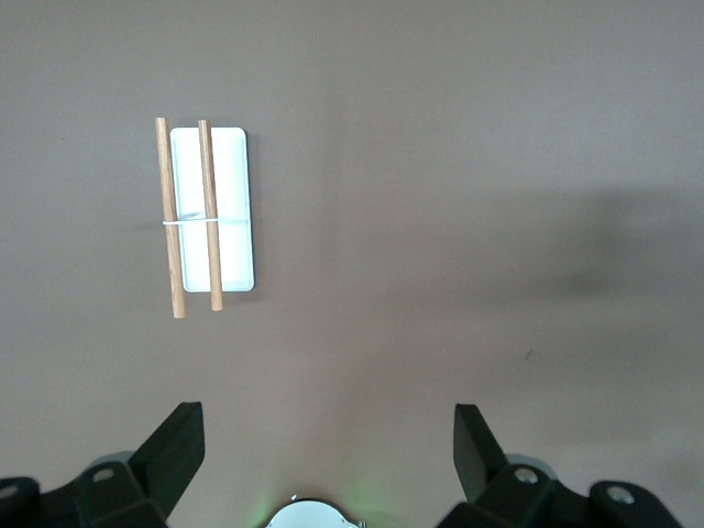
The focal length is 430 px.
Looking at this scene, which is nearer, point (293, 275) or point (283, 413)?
point (293, 275)

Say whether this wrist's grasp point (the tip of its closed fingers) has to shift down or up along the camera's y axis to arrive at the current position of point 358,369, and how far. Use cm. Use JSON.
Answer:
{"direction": "down", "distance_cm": 10.2}

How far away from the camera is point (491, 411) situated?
728 mm

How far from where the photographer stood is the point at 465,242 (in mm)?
666

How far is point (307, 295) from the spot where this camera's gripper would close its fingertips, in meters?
0.507

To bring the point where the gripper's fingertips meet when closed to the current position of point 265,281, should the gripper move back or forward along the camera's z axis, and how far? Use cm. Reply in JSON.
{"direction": "forward", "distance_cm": 49.4}

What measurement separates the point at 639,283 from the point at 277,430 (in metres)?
0.647

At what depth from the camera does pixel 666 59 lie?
0.628 meters

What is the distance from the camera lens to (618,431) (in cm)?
75.1

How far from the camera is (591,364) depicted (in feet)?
2.367

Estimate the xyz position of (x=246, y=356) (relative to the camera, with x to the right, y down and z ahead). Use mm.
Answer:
(-174, 141, 681)

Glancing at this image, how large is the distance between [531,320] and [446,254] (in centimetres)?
18.6

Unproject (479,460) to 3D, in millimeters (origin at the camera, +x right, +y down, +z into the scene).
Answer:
(34, 52, 116)

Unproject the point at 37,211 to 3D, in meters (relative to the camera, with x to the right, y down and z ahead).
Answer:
(-0.464, -0.083, 0.618)

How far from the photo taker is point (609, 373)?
72.7 centimetres

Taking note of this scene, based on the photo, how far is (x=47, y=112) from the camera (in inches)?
23.31

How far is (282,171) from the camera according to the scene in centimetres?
62.7

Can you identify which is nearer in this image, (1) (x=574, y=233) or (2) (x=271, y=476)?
(1) (x=574, y=233)

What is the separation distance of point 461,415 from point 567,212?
2.012 feet

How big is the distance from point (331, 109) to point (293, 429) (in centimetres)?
51.3

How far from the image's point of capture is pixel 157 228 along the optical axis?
0.633 meters

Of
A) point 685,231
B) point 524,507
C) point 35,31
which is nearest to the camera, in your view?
point 524,507

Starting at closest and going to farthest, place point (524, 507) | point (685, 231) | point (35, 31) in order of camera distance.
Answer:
point (524, 507) < point (35, 31) < point (685, 231)

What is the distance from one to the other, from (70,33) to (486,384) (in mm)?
809

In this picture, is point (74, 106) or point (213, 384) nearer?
point (74, 106)

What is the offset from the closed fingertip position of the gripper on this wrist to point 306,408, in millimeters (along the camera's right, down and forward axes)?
(-71, 169, 541)

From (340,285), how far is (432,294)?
0.484 feet
